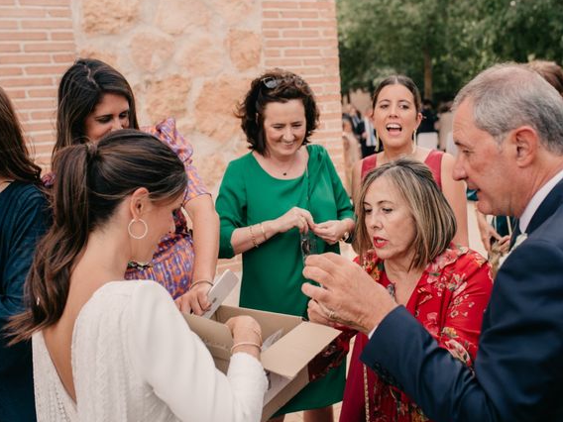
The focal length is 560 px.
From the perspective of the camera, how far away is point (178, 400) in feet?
4.68

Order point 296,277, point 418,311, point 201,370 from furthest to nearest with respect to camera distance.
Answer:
point 296,277
point 418,311
point 201,370

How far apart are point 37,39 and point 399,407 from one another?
415 cm

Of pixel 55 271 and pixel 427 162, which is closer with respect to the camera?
pixel 55 271

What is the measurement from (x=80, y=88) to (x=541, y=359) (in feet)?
6.83

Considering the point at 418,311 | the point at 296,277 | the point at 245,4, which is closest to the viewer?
the point at 418,311

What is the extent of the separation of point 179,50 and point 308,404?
11.4ft

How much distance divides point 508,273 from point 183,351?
837 millimetres

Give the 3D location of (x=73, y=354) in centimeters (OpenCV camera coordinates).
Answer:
(-55, 38, 151)

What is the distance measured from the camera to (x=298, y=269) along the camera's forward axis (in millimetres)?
3108

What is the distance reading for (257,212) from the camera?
3.16m

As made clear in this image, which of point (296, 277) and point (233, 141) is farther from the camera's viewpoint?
point (233, 141)

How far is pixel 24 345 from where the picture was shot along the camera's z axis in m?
1.98

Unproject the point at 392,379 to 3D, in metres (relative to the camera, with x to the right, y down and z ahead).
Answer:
(0.32, 0.49, 1.61)

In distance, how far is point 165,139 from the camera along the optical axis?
8.84 feet

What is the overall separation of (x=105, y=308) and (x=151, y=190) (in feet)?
1.37

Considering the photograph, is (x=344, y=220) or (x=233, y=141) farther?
(x=233, y=141)

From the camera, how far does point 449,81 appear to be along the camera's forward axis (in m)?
25.2

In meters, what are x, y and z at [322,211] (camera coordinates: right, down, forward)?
(0.24, 0.00, 3.20)

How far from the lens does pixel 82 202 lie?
1626 millimetres

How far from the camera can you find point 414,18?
67.0ft

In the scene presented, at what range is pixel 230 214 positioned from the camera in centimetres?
314

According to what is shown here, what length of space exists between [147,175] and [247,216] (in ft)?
5.06
